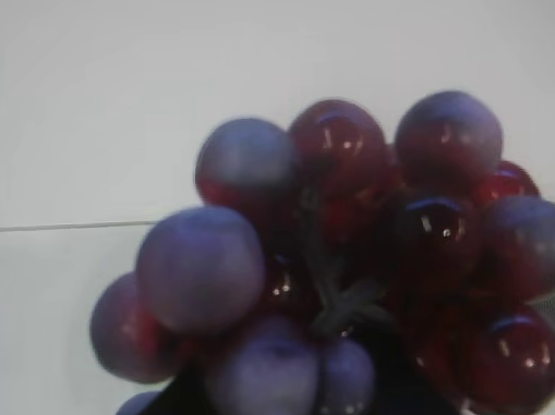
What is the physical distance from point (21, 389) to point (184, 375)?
1.159 feet

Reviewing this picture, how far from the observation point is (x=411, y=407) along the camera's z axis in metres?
0.08

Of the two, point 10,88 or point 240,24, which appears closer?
point 10,88

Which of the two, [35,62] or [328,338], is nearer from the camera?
[328,338]

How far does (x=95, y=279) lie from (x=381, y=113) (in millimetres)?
333

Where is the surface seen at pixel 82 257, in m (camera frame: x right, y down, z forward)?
(-0.161, 0.041, 0.449)

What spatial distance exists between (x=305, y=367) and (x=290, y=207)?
0.095ft

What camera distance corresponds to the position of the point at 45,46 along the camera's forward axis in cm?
60.0

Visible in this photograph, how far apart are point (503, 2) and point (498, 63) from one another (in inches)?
5.19

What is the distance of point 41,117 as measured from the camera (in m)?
0.54

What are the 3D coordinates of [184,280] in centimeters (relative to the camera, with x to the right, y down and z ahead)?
(-1.2, 1.0, 7.2)

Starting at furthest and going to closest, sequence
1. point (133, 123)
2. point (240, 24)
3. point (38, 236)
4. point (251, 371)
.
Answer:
point (240, 24), point (133, 123), point (38, 236), point (251, 371)

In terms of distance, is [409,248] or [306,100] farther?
[306,100]

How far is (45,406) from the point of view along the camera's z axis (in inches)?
14.90

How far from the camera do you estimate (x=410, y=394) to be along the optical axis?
8.1 centimetres

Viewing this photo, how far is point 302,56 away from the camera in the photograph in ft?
2.04

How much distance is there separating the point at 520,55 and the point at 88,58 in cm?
50.6

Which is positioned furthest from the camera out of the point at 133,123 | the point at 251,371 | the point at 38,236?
the point at 133,123

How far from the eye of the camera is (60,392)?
385mm

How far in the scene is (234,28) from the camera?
0.64 metres

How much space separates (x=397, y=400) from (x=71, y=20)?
654 millimetres

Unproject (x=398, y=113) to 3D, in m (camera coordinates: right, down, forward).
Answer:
(0.131, -0.101, 0.577)

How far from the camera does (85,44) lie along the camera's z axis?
1.986 feet
